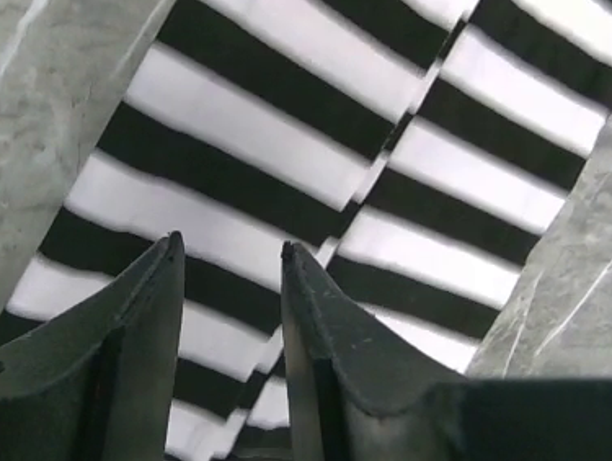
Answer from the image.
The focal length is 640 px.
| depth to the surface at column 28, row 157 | 193 millimeters |
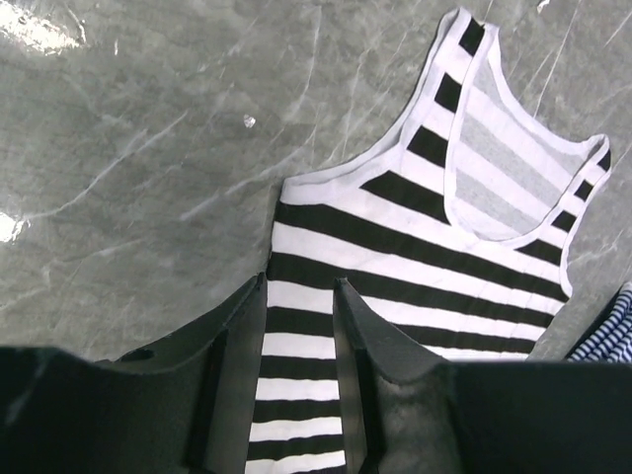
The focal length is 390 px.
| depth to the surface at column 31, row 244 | 183 millimeters |
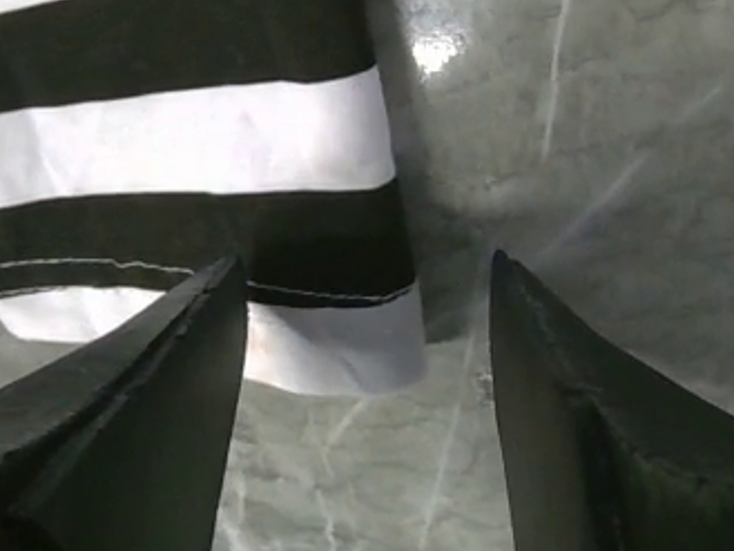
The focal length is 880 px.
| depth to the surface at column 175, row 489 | 108 millimeters |
